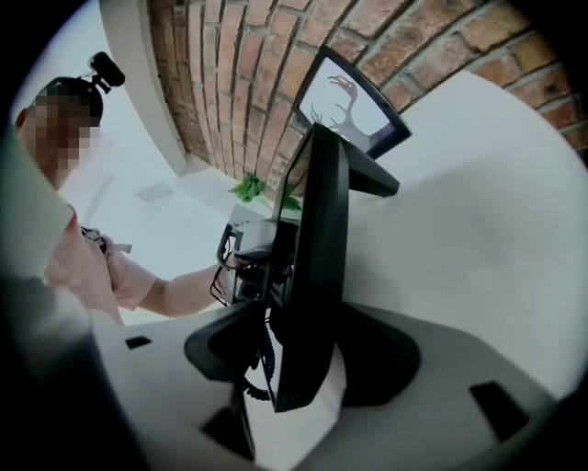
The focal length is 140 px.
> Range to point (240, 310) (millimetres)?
Around 70 millimetres.
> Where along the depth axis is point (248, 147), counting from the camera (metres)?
It's roughly 0.430 metres from the lens.
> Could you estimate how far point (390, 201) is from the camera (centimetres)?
It's 16.1 centimetres away.
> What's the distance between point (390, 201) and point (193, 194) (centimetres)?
It comes to 84.6 centimetres.
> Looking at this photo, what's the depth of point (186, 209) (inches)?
26.8 inches, roughly.
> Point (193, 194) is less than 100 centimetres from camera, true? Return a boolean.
true
